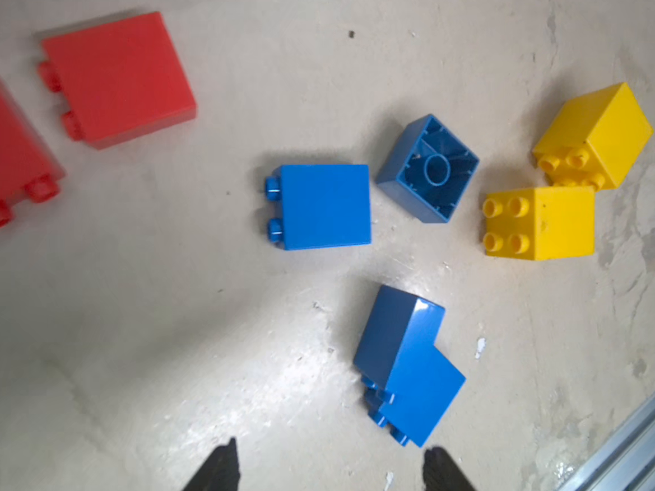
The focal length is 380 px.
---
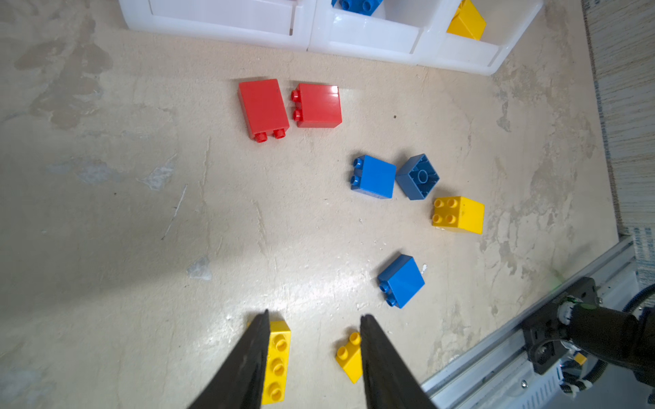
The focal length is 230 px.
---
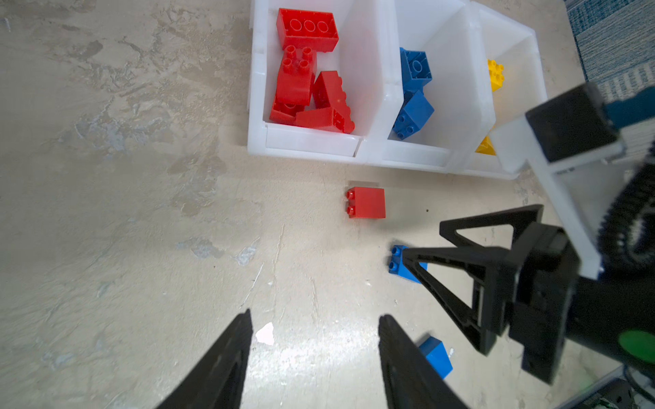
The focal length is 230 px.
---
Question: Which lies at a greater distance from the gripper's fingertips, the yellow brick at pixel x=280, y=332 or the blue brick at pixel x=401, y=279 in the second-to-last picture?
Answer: the blue brick

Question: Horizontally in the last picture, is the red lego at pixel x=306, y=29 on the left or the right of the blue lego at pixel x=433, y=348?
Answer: left

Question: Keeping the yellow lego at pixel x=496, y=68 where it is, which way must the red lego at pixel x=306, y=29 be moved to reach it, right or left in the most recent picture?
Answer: right

